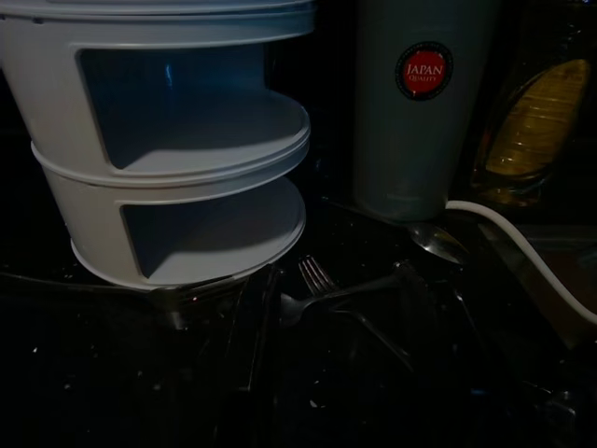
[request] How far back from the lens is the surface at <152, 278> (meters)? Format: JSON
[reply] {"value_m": 0.308}
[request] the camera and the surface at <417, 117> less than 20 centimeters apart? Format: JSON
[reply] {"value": false}
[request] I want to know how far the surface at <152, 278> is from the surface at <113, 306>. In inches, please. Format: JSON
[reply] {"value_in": 1.5}
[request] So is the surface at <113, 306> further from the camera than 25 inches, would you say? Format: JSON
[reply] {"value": false}
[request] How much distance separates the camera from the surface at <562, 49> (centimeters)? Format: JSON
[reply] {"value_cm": 37.4}
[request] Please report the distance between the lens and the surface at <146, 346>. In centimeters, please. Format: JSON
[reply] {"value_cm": 27.6}
